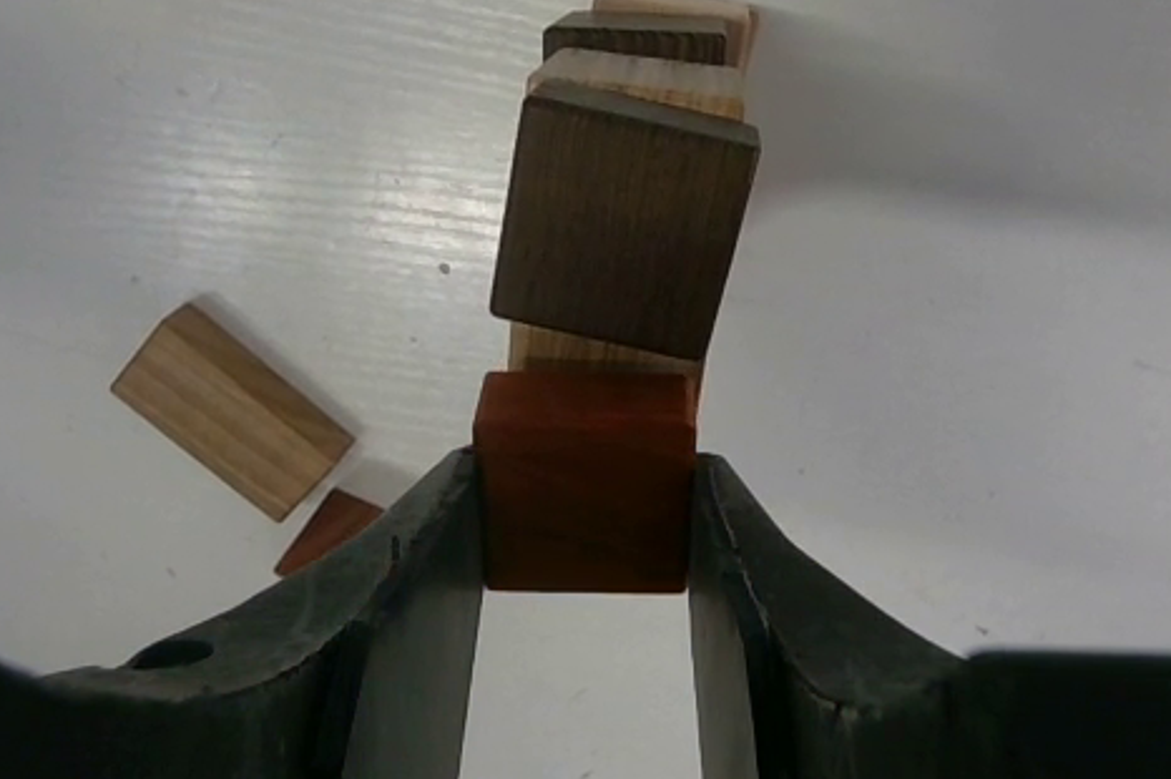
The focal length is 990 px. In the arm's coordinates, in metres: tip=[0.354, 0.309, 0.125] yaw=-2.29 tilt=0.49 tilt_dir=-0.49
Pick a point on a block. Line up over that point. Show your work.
Block: pixel (192, 383)
Where the gripper would land: (588, 476)
Gap right in the image ≈ -0.125 m
Gap up in the image ≈ -0.035 m, ignoring height (the point only appears above the landing spot because of the viewpoint)
Image right, in the arm's axes = (cos(yaw), sin(yaw)) = (cos(-2.29), sin(-2.29)) = (-0.659, -0.752)
Image up, in the arm's axes = (-sin(yaw), cos(yaw)) = (0.752, -0.659)
Move = gap right × image right + gap up × image up = -0.125 × (-0.659, -0.752) + (-0.035) × (0.752, -0.659) = (0.056, 0.117) m
Goal = tip + move = (0.354, 0.309) + (0.056, 0.117) = (0.410, 0.426) m
Distance to move = √(0.056² + 0.117²) = 0.130 m
Lined up to begin with (within 0.02 m)? 0.130 ≥ 0.02, so no
